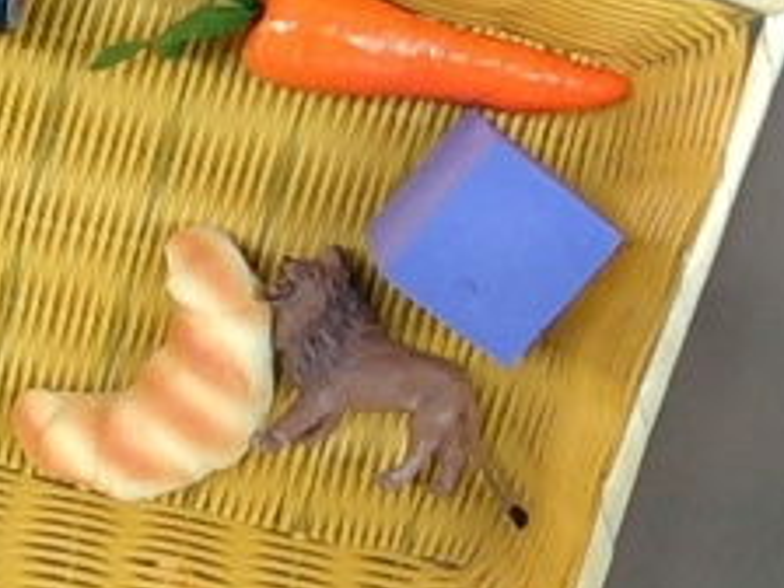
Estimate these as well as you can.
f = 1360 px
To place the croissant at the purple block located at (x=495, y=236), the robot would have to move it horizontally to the right in the image.
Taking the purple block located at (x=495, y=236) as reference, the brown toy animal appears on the left side in the photo.
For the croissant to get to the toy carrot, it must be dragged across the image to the right.
